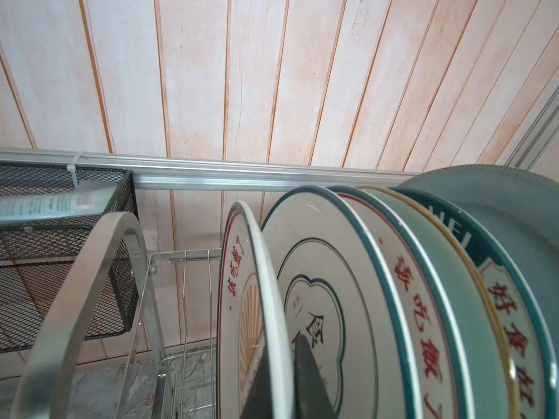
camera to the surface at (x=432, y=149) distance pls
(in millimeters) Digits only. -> 454
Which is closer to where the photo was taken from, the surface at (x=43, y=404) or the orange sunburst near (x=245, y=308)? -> surface at (x=43, y=404)
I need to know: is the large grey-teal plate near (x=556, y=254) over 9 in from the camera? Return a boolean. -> False
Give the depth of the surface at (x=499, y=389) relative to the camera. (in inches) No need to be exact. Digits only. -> 3
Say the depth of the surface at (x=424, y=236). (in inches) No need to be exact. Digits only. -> 4
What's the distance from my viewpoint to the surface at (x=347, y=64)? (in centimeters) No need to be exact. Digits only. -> 34
